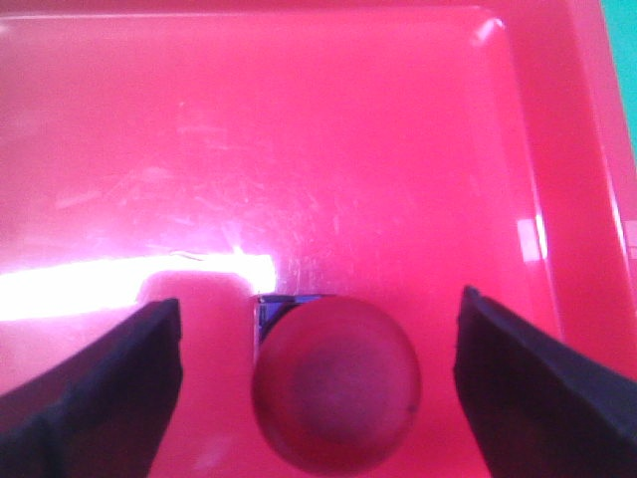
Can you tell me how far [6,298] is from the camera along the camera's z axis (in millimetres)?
159

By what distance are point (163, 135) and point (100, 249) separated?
0.149 ft

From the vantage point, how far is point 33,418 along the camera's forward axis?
0.203 ft

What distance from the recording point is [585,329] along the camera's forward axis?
186 millimetres

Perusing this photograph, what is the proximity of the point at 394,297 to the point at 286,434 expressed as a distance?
8.9 cm

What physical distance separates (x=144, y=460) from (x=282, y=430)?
2.7 cm

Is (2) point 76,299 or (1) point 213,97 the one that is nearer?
(2) point 76,299

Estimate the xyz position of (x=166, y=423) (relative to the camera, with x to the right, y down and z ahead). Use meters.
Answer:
(-0.033, 0.044, 0.105)

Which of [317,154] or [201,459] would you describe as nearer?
[201,459]

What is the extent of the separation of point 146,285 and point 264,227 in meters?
0.045

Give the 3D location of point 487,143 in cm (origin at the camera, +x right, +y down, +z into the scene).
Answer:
(7.0, -3.0, 20.4)

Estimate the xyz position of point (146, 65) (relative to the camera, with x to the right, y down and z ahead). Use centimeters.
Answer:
(-6.4, -5.6, 18.1)

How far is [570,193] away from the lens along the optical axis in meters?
0.191

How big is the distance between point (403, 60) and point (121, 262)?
136mm

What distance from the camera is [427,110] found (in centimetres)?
20.2

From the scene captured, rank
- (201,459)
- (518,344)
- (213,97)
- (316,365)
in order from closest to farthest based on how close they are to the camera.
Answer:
(518,344), (316,365), (201,459), (213,97)

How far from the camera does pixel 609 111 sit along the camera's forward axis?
0.606ft

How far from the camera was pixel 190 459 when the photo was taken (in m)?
0.161

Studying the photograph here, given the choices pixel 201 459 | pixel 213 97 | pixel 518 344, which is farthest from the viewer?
pixel 213 97

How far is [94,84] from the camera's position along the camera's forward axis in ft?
0.579

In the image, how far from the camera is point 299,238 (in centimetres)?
18.1

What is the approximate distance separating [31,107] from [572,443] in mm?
183

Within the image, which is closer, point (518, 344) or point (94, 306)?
point (518, 344)
